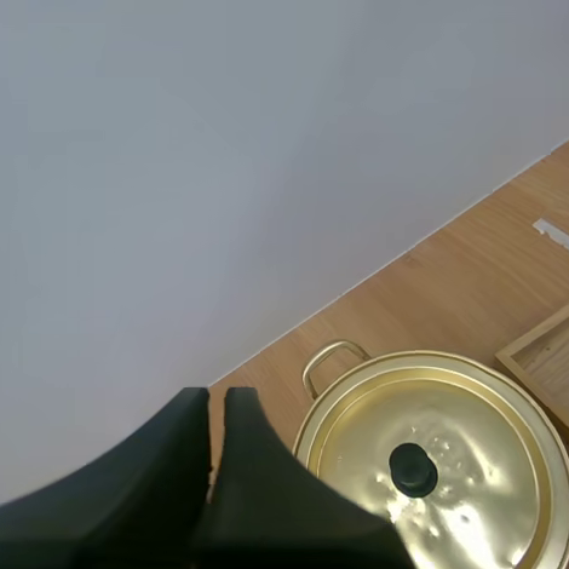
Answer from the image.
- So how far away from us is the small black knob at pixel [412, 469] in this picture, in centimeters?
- The depth is 27.3 cm.
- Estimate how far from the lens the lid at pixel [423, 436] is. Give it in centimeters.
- The depth is 30.5 cm.
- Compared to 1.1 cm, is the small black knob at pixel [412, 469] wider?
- yes
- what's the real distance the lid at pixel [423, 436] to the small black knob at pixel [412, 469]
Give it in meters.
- Looks like 0.037 m.
